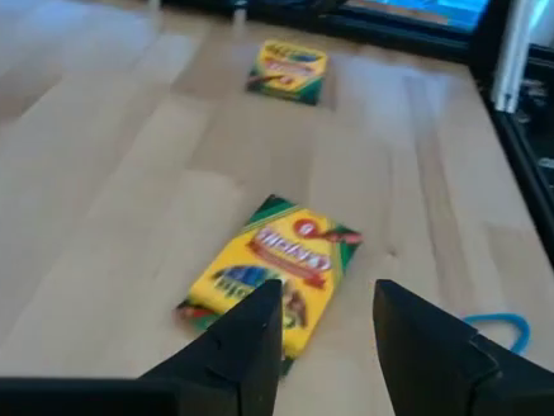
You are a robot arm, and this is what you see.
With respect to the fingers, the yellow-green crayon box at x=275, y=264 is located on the left.
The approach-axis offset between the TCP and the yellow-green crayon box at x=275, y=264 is 13.0 cm.
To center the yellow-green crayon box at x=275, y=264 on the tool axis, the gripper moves 1.8 cm to the left and 5.1 cm down.
